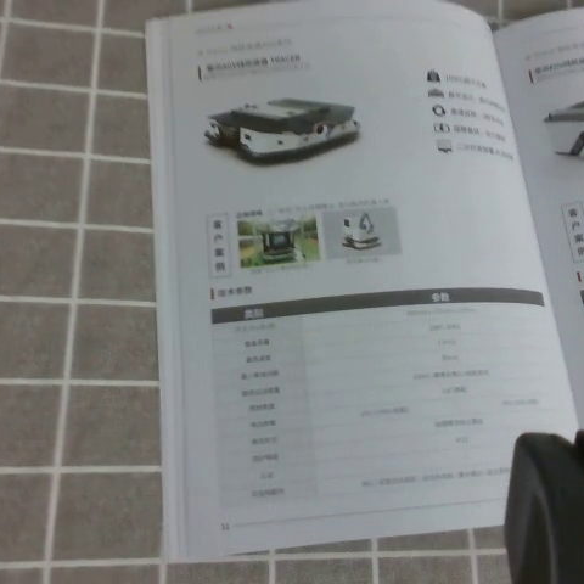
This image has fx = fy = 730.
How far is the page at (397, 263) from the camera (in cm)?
40.1
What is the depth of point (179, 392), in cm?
35.6
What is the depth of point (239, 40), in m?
0.416
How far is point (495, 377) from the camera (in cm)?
38.3
